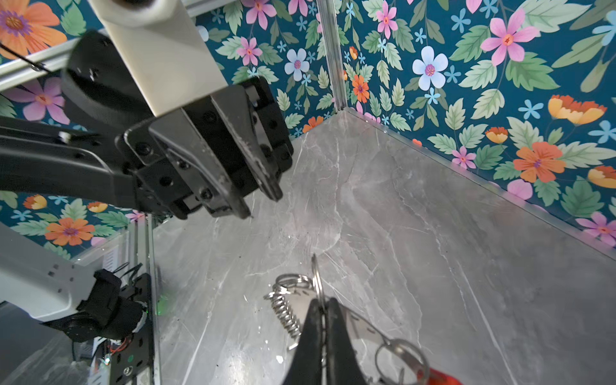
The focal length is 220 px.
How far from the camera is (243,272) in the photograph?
47.0 centimetres

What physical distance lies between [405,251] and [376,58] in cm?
48.1

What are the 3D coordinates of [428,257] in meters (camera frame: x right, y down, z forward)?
(0.197, 0.125, 0.406)

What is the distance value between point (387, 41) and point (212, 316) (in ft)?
2.303

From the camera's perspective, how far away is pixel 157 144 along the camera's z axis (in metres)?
0.128

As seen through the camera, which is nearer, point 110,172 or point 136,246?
point 110,172

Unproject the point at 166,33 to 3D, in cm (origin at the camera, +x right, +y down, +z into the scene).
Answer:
(-8.6, -7.9, 11.9)

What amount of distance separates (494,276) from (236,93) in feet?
1.493

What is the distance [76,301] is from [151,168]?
0.380 metres

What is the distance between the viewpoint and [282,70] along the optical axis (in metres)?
0.680

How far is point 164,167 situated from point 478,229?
498 millimetres

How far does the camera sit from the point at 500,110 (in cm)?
41.1

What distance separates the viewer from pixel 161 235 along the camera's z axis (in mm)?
591

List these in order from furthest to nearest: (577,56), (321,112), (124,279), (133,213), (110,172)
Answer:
(321,112) → (133,213) → (124,279) → (577,56) → (110,172)

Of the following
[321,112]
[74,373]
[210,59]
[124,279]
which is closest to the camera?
[210,59]

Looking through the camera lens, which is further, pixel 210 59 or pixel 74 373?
pixel 74 373

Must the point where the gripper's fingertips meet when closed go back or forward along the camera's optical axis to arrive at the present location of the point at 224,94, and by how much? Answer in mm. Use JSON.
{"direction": "forward", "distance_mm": 42}

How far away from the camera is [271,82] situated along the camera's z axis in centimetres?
68.1

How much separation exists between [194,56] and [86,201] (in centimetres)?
69.8

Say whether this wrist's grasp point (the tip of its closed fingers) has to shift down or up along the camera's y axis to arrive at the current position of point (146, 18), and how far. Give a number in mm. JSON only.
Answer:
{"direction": "up", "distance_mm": 126}

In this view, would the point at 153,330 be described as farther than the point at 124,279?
No

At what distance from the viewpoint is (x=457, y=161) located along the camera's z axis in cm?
54.3

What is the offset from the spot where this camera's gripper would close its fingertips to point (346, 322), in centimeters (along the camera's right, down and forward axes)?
(4.1, 16.1, 26.3)

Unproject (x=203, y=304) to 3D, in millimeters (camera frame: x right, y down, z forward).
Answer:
(-246, 229, 444)

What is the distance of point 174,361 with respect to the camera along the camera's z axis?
1.278ft

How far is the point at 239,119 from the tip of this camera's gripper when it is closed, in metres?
0.105

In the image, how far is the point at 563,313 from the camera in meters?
0.314
